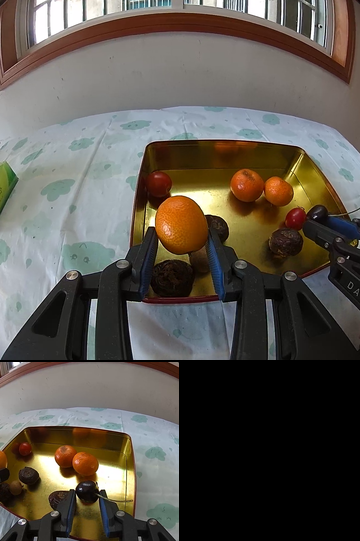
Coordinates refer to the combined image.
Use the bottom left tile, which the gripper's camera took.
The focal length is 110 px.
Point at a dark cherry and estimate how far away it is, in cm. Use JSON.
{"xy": [87, 491], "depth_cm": 11.0}
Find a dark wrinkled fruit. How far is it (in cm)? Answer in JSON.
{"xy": [57, 498], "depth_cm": 13.3}
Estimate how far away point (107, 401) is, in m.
0.46
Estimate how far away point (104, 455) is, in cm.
21.8
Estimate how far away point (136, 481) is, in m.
0.18
